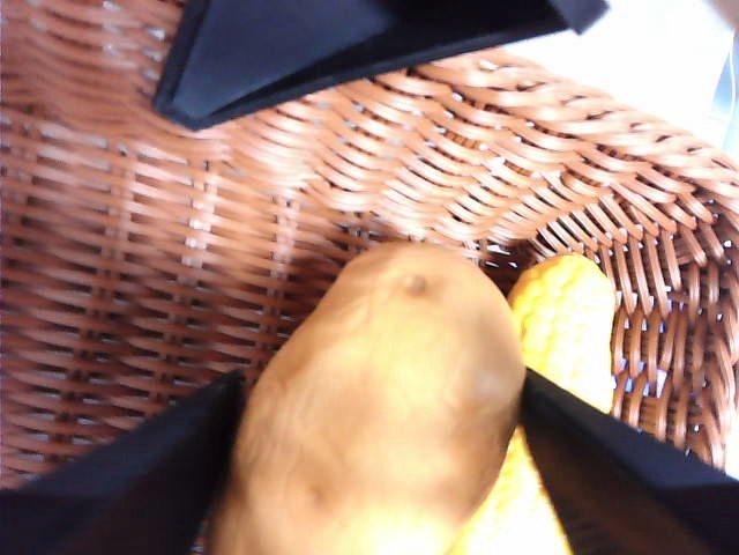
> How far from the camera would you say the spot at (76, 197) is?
The z-distance from the camera to the spot at (76, 197) is 14.9 centimeters.
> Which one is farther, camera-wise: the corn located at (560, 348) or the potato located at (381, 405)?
Seen from the camera, of the corn located at (560, 348) and the potato located at (381, 405) the further one is the corn.
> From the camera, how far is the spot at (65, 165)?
The camera sees the spot at (65, 165) at a depth of 14.7 centimeters.
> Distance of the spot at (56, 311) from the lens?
Looking through the camera, the spot at (56, 311) is about 15.1 centimeters away.
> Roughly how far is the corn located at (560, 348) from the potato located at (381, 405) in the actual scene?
The vector from the corn located at (560, 348) to the potato located at (381, 405) has a length of 7.7 centimeters.
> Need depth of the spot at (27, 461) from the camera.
From the viewpoint of this photo, the spot at (27, 461) is 15.1 centimeters away.
